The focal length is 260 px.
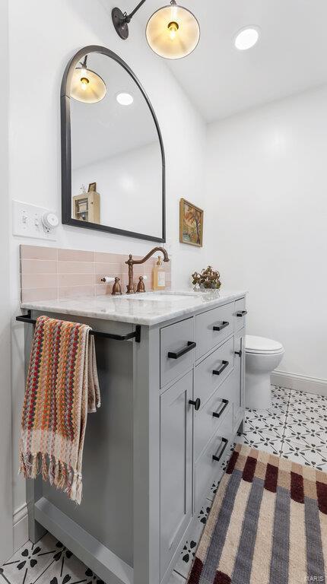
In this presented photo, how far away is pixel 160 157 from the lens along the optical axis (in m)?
1.81

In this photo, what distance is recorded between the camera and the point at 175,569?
0.92 m

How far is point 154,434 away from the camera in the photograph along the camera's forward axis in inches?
27.9

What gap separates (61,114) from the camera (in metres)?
1.10

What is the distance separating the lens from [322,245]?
7.18 feet

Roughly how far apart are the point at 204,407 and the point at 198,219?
6.06ft

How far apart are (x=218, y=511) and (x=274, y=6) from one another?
8.97ft

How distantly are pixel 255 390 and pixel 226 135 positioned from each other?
241cm

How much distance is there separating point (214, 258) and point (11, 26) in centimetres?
217

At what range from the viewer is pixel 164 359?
747 millimetres

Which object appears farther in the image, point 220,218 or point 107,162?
point 220,218

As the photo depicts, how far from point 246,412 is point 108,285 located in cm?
147

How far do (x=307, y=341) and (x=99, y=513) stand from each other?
2095mm

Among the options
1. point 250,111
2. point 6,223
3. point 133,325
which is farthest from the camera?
point 250,111

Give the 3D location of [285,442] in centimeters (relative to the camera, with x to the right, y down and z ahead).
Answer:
(76, 95, 161)

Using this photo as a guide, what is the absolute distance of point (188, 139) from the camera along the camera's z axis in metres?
2.26

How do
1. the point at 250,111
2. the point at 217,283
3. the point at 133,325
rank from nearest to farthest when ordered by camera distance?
the point at 133,325
the point at 217,283
the point at 250,111

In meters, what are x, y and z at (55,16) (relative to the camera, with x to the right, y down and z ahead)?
(-0.46, -1.18, 1.10)

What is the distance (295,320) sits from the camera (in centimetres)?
233

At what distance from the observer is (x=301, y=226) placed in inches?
89.3

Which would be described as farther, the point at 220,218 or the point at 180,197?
the point at 220,218

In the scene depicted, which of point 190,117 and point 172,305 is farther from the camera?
point 190,117

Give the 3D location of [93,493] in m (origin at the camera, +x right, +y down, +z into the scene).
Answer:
(-0.24, 0.68, 0.86)
